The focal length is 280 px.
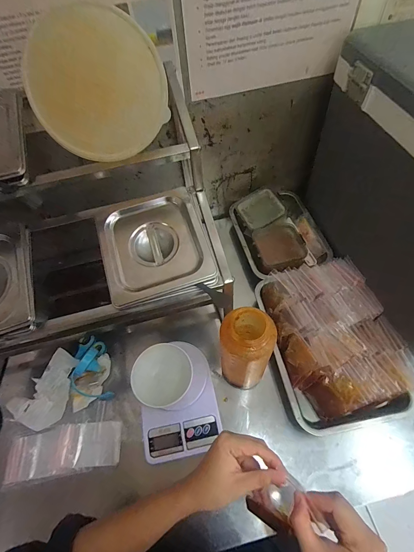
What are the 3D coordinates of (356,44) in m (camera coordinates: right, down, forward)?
(0.241, -0.374, 0.456)

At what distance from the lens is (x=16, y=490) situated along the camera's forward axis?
49.3cm

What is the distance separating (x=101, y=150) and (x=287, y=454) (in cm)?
57.9

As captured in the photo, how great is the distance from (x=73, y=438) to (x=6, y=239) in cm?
37.2

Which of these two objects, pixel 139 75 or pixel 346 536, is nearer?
pixel 346 536

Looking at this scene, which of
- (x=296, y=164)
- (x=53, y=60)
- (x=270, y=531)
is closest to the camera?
(x=53, y=60)

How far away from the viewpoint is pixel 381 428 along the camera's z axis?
1.614 ft

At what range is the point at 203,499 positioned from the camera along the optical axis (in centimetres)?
32.0

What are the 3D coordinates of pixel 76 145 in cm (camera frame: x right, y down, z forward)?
(-16.4, -16.4, 35.5)

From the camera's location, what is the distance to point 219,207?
2.521ft

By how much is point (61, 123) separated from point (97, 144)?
1.76 inches

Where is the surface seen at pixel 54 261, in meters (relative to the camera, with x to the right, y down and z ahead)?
(-0.381, -0.037, 0.707)

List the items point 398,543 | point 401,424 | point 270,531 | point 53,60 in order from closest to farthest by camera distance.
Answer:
1. point 53,60
2. point 270,531
3. point 401,424
4. point 398,543

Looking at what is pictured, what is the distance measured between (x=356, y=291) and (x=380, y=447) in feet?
0.901

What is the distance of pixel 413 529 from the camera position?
104.5cm

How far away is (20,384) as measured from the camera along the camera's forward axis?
0.603 m

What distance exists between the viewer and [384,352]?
20.22 inches

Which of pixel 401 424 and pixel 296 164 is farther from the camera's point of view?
pixel 296 164

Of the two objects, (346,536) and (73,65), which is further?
(73,65)

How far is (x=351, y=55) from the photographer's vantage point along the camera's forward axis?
46.4 cm

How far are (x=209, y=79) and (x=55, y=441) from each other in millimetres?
716

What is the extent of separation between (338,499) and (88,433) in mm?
431

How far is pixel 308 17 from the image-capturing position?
46.7 centimetres
